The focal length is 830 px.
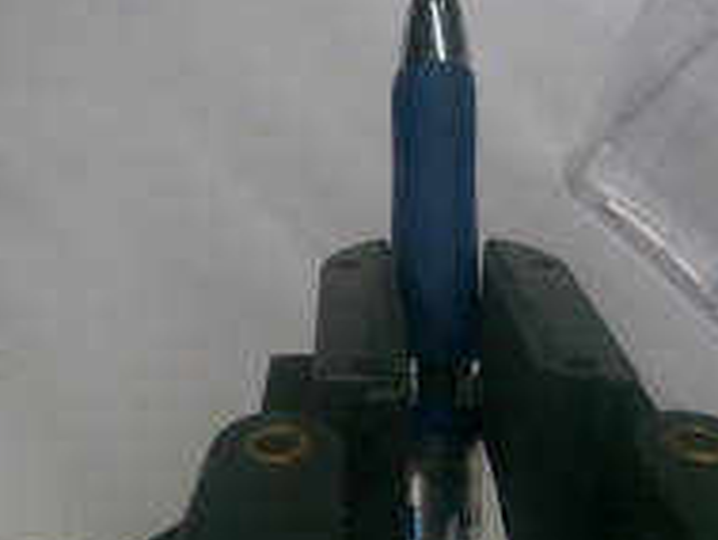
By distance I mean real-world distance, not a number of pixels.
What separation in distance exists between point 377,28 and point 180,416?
9.8 centimetres

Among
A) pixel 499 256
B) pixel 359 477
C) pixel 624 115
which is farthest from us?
pixel 624 115

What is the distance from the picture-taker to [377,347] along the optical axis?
7.7 cm

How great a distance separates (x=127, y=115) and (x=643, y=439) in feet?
0.474

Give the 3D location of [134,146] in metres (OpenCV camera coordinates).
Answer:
(-0.049, -0.027, 0.180)

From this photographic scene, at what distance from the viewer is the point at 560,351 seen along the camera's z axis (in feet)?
0.249

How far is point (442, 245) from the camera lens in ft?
0.295

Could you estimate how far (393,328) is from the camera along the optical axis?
0.080 m

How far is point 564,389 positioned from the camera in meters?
0.073

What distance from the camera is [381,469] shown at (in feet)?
0.237

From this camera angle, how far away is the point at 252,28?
0.624ft

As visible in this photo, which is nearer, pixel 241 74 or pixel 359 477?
pixel 359 477

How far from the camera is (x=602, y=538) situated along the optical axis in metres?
0.076

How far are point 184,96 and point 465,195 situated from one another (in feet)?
0.366

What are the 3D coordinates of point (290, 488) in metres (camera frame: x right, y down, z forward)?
(-0.005, 0.017, 0.063)

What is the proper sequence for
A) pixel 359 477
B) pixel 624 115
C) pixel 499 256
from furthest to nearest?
pixel 624 115
pixel 499 256
pixel 359 477

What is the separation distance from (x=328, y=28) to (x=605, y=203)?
0.243ft

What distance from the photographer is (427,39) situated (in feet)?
0.301

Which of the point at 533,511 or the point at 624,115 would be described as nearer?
the point at 533,511

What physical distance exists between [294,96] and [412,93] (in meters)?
0.098

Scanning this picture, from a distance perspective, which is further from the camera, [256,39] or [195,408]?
[256,39]

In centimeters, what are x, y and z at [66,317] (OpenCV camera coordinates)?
(-6.0, 1.0, 16.8)

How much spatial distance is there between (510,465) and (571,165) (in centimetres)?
11.1
